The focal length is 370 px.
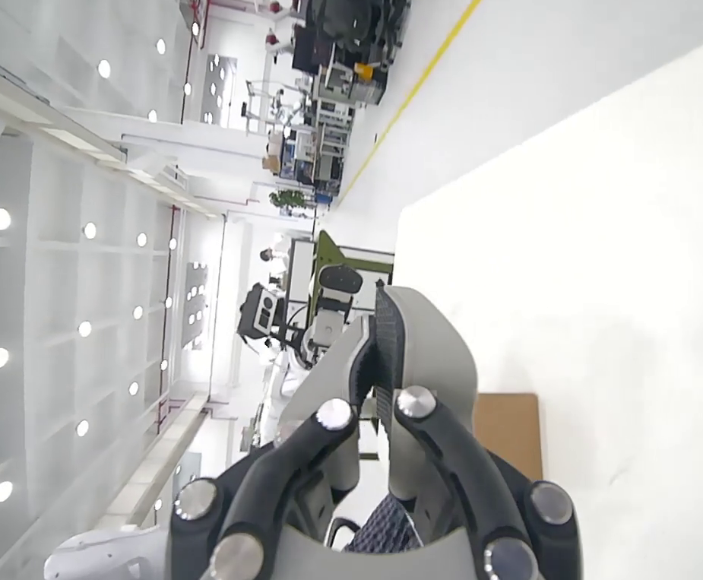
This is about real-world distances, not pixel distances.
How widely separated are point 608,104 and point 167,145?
5.222 metres

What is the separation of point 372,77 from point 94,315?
470.2 cm

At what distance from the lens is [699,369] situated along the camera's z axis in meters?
0.173

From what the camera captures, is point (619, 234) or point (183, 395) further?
point (183, 395)

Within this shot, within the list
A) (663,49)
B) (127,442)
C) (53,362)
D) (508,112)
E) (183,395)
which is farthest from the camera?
(183,395)

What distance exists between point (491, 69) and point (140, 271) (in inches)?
231.99

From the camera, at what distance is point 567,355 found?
0.919 feet

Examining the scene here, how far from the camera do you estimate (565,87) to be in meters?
1.055

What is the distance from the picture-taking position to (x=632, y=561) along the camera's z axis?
193mm

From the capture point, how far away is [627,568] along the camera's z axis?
0.641 feet

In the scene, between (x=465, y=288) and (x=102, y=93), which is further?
(x=102, y=93)

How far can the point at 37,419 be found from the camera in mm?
4208

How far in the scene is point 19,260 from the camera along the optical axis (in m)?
4.054

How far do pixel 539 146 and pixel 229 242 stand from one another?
6475 millimetres

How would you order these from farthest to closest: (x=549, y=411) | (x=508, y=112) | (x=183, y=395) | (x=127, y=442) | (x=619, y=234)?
1. (x=183, y=395)
2. (x=127, y=442)
3. (x=508, y=112)
4. (x=549, y=411)
5. (x=619, y=234)

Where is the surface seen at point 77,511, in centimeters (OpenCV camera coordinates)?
(-355.8, 284.1, 457.2)

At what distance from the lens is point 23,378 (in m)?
4.084

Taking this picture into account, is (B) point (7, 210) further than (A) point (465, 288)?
Yes

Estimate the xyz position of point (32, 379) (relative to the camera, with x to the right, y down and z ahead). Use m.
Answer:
(-3.614, 1.004, 4.173)

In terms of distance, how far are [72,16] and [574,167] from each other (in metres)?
5.815

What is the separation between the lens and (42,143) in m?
4.217

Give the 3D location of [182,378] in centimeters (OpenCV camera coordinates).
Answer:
(-293.1, 151.9, 642.7)

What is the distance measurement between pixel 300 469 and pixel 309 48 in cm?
357.1
